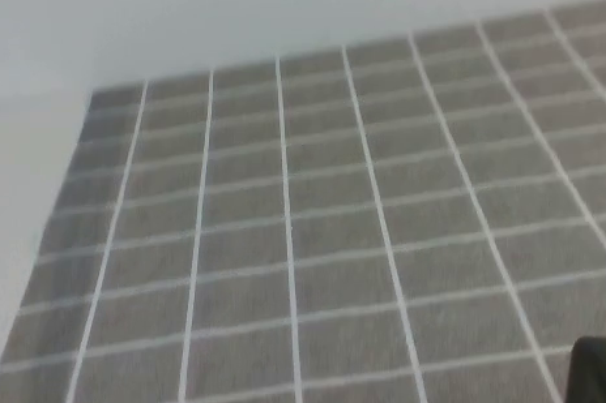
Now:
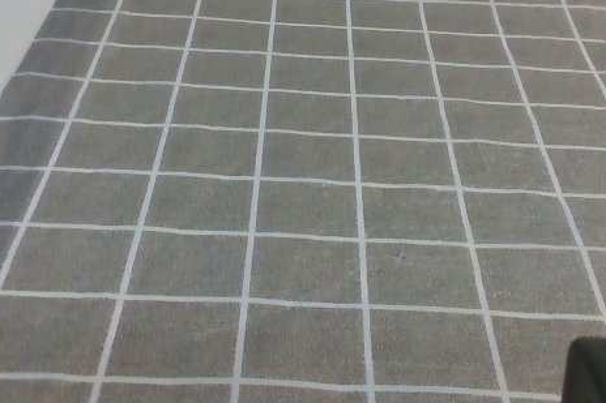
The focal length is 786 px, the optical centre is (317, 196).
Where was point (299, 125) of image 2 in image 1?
[323, 204]
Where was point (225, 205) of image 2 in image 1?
[264, 297]
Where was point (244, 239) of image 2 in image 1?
[288, 326]
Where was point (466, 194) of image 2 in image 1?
[497, 239]
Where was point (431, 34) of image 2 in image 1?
[435, 89]
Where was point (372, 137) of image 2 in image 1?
[395, 202]
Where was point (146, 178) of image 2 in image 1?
[187, 286]
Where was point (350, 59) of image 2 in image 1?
[361, 131]
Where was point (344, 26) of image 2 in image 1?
[350, 101]
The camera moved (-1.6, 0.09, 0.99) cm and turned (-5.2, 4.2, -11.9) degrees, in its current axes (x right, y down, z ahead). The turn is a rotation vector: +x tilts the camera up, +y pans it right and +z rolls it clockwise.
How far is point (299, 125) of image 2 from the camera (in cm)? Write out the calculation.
Match in image 1: (323, 204)
Lens distortion: small
With the camera's turn undone = (323, 204) rotated by (5.2, -4.2, 11.9) degrees = (271, 128)
Parallax in x = 271 − 299 = -28 px
Pixels from centre = 271 − 317 = -46 px
Depth = (focal length × move right − pixels from centre × move ahead) / parallax = (786 × (-1.6) − (-46) × 0.99) / (-28) = (-1257.6 − (-45.54)) / (-28) = -1212.06 / (-28) = 43.3 cm
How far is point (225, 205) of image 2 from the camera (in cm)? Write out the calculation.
Match in image 1: (264, 297)
Lens distortion: small
With the camera's turn undone = (264, 297) rotated by (5.2, -4.2, 11.9) degrees = (194, 207)
Parallax in x = 194 − 225 = -31 px
Pixels from centre = 194 − 317 = -123 px
Depth = (focal length × move right − pixels from centre × move ahead) / parallax = (786 × (-1.6) − (-123) × 0.99) / (-31) = (-1257.6 − (-121.77)) / (-31) = -1135.83 / (-31) = 36.6 cm
